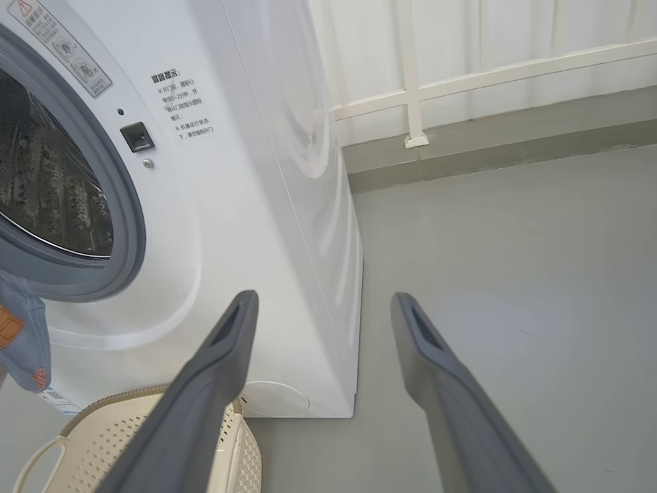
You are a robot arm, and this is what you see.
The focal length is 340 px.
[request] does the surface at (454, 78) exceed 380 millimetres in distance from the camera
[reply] Yes
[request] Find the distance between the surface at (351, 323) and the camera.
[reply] Around 528 millimetres
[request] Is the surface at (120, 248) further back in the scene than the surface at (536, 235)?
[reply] No
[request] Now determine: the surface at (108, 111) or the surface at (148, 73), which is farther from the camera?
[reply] The surface at (108, 111)
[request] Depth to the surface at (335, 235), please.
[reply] Around 486 millimetres
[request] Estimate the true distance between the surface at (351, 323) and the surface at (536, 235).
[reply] Around 448 millimetres
